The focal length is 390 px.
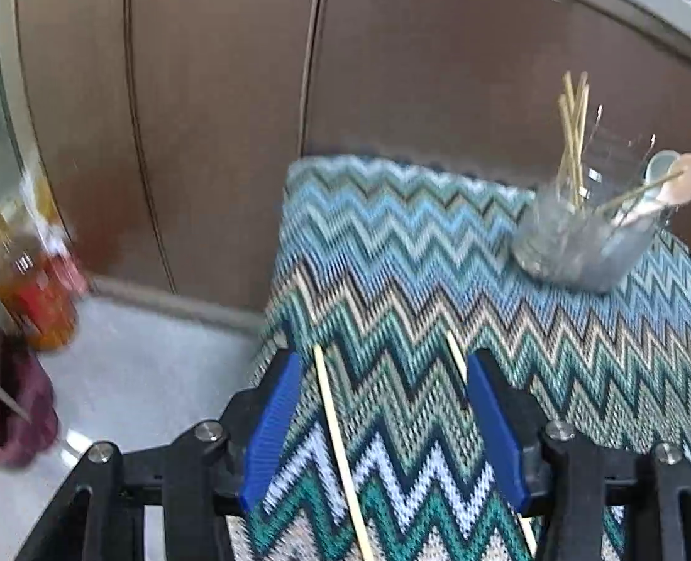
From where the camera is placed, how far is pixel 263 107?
44.2 centimetres

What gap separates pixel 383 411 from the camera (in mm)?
257

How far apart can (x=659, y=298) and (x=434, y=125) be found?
0.36 m

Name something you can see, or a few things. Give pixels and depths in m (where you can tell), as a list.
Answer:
- zigzag-patterned cloth [610, 354]: 0.301 m
- clear utensil holder [582, 235]
- oil bottle [35, 285]

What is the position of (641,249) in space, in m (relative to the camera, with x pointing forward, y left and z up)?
(0.304, -0.295, 0.027)

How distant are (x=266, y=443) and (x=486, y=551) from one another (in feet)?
0.66

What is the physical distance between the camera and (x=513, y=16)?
31.1 centimetres

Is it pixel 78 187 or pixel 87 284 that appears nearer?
pixel 78 187

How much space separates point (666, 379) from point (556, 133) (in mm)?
323

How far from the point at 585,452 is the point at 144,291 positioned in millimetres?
863

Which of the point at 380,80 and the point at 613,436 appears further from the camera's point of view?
the point at 380,80

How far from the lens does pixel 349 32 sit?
0.36 metres

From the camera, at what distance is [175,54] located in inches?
15.49

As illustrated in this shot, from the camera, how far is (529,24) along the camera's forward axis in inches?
12.28

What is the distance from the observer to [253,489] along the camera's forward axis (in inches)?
2.88

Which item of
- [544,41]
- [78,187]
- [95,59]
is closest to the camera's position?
[544,41]

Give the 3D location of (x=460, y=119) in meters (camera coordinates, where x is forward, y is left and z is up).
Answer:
(0.418, -0.135, 0.192)

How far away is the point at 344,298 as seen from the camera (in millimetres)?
315
